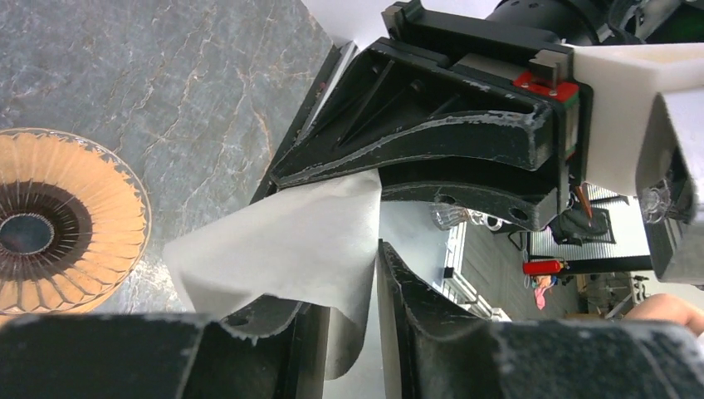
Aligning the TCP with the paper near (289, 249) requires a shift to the left.
